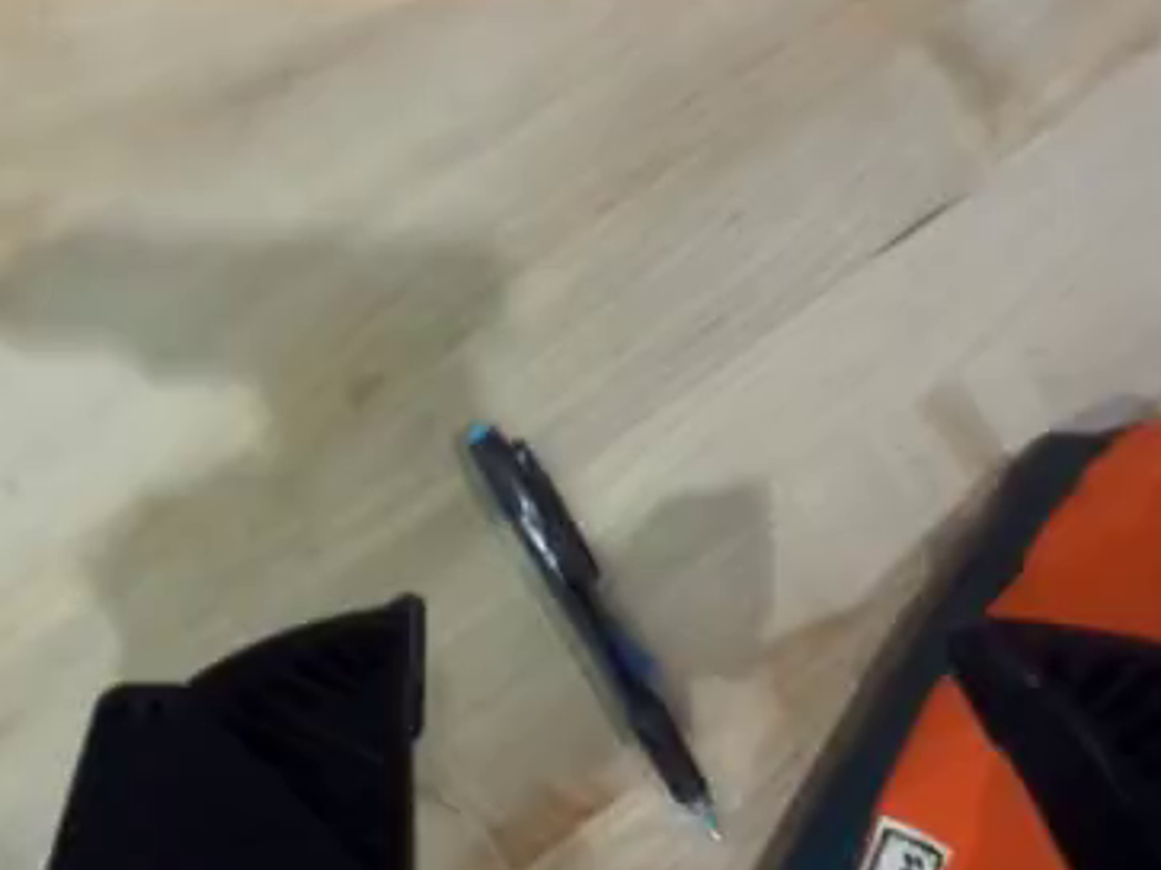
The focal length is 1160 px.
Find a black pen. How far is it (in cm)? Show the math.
Position in the image: (522, 494)
Edge pixels: (481, 423), (718, 822)
Span in the image = √((718 − 481)² + (822 − 423)²) = 464 px
Physical span ≈ 14.2 cm
Depth = focal length × physical span ÷ span in the image = 1160 × 14.2 ÷ 464 = 35.5 cm
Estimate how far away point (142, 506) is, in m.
0.324
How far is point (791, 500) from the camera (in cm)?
35.6
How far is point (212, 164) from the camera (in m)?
0.322
